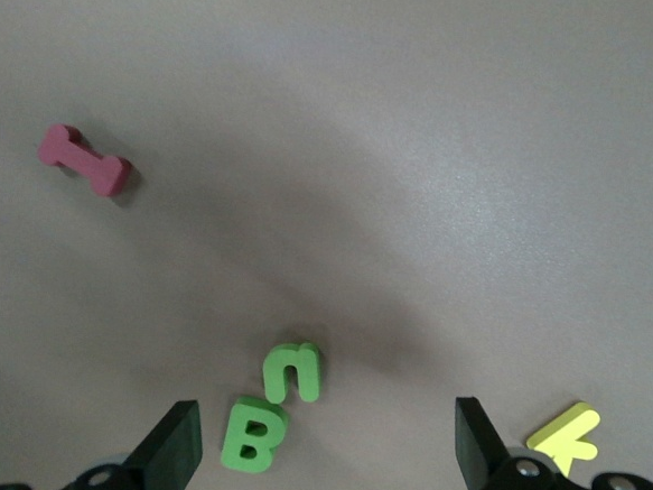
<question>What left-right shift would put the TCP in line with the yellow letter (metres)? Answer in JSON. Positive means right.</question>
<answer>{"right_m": 0.101}</answer>
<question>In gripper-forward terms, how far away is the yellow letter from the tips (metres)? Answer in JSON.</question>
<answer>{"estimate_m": 0.019}</answer>
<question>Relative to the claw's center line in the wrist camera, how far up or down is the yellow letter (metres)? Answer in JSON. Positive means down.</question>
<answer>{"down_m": 0.025}</answer>
